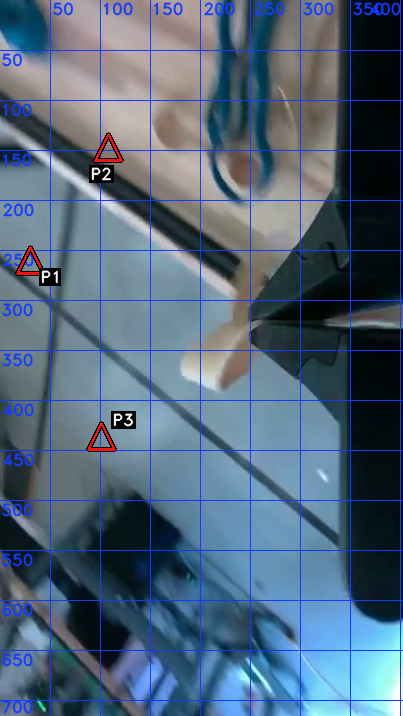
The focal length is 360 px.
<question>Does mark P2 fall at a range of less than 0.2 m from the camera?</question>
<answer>no</answer>
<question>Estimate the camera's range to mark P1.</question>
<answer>2.07 m</answer>
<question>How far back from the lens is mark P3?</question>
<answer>2.58 m</answer>
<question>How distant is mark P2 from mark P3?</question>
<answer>2.42 m</answer>
